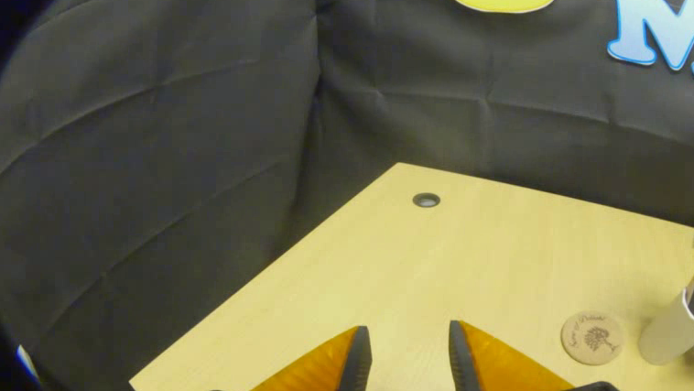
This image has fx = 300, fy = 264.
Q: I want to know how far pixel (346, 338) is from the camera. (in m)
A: About 0.126 m.
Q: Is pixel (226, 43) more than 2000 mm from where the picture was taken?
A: No.
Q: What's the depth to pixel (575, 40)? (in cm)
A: About 45.5 cm.
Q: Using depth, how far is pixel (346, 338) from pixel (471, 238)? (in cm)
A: About 45.6 cm.
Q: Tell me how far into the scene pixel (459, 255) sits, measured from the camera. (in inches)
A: About 18.9 in.
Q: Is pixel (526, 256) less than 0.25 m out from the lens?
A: No.
